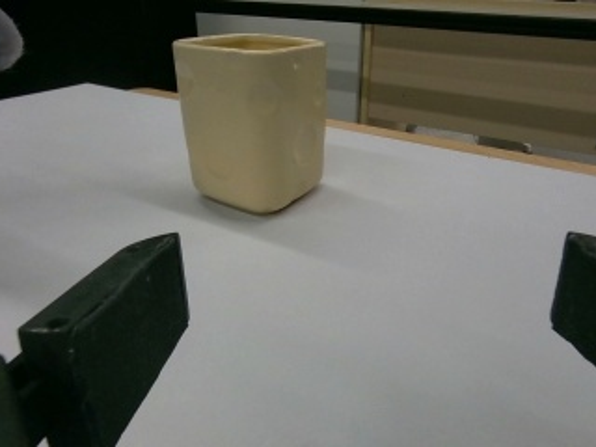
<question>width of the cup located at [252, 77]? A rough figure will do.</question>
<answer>Looks like 10 cm.</answer>
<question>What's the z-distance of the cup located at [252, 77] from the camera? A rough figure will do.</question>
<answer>That's 23 cm.</answer>
